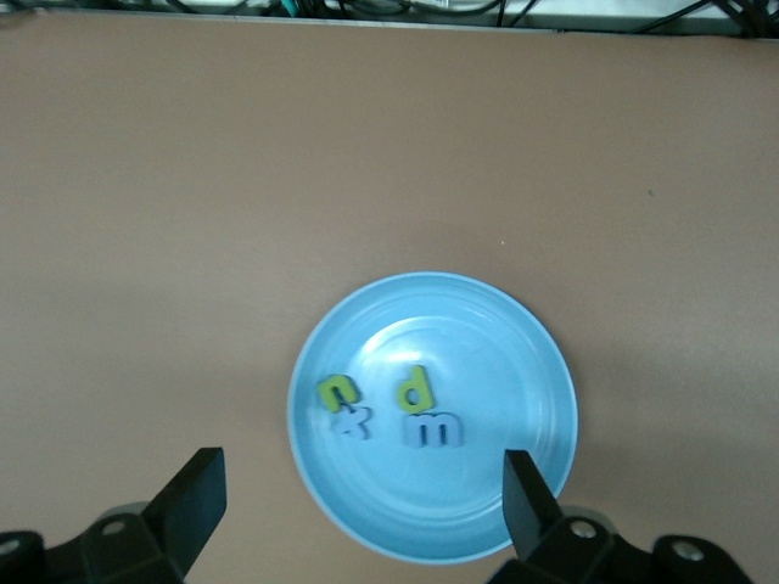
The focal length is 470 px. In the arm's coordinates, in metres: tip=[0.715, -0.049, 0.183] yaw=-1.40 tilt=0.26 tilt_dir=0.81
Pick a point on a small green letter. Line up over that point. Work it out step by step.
Small green letter: pixel (415, 404)
Spot straight below the gripper: (419, 412)
Offset right in the image ≈ -0.003 m
Offset up in the image ≈ 0.005 m
Image right, in the arm's axes = (cos(yaw), sin(yaw)) = (cos(-1.40), sin(-1.40)) = (0.170, -0.985)
Image up, in the arm's axes = (-sin(yaw), cos(yaw)) = (0.985, 0.170)
Move = offset right · image right + offset up · image up = -0.003 · (0.170, -0.985) + 0.005 · (0.985, 0.170) = (0.004, 0.004) m
Target = tip + move = (0.715, -0.049) + (0.004, 0.004) = (0.719, -0.045) m
Distance to move = √(0.004² + 0.004²) = 0.006 m
Lined up to begin with (within 0.02 m)? 0.006 < 0.02, so yes
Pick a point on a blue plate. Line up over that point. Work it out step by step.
Blue plate: pixel (404, 471)
Spot straight below the gripper: (419, 412)
Offset right in the image ≈ -0.013 m
Offset up in the image ≈ -0.043 m
Image right, in the arm's axes = (cos(yaw), sin(yaw)) = (cos(-1.40), sin(-1.40)) = (0.170, -0.985)
Image up, in the arm's axes = (-sin(yaw), cos(yaw)) = (0.985, 0.170)
Move = offset right · image right + offset up · image up = -0.013 · (0.170, -0.985) + (-0.043) · (0.985, 0.170) = (-0.045, 0.005) m
Target = tip + move = (0.715, -0.049) + (-0.045, 0.005) = (0.670, -0.044) m
Distance to move = √((-0.045)² + 0.005²) = 0.045 m
Lined up to begin with (within 0.02 m)? 0.045 ≥ 0.02, so no
